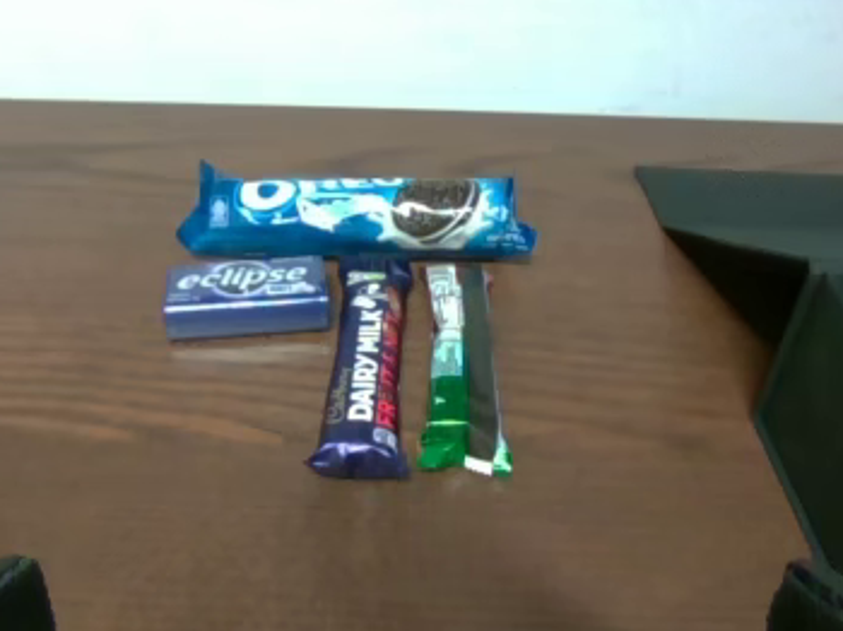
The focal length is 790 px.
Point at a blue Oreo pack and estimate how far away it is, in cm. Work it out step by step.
Pixel: (441, 217)
Endpoints: (197, 209), (526, 225)
Span in pixels = √((526 - 197)² + (225 - 209)²) = 329 px
Actual span ≈ 17.6 cm
Depth = focal length × actual span / span in pixels = 790 × 17.6 / 329 = 42.3 cm
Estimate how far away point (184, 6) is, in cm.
59.2
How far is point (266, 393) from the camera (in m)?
0.36
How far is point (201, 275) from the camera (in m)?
0.38
